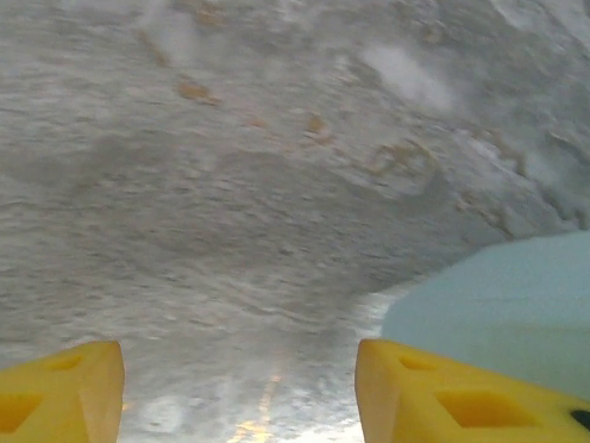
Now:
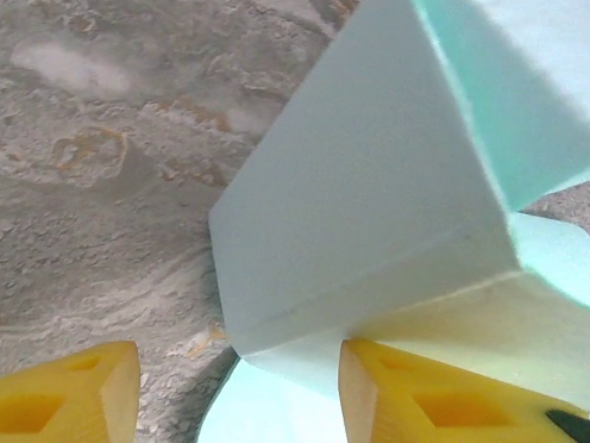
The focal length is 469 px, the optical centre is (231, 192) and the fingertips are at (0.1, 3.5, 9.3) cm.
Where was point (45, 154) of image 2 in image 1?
[364, 156]
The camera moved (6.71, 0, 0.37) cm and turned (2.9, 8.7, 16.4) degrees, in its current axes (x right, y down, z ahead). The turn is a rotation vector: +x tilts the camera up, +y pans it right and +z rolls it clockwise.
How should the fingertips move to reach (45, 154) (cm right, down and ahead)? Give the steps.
Same point in image 1: (364, 156)
Lens distortion: small
Without the rotation = (364, 156) rotated by (-2.9, -8.7, -16.4) degrees = (279, 155)
Shift in x = 279 - 45 = 234 px
Pixels from centre = 279 - 231 = 48 px
Depth = (focal length × move right - pixels from centre × move ahead) / shift = (469 × 6.71 - 48 × 0.37) / 234 = (3146.99 - 17.76) / 234 = 3129.23 / 234 = 13.4 cm
Right of the camera = (x - centre x) × depth / focal length = (45 - 231) × 13.4 / 469 = -5.3 cm
Down from the camera = (y - centre y) × depth / focal length = (154 - 192) × 13.4 / 469 = -1.1 cm
Offset = (right, down, depth) - fingertips = (-5.3, -1.1, 13.4) - (0.1, 3.5, 9.3) = (-5.4, -4.6, 4.1) cm
Would closing now pinch that exact spot? no
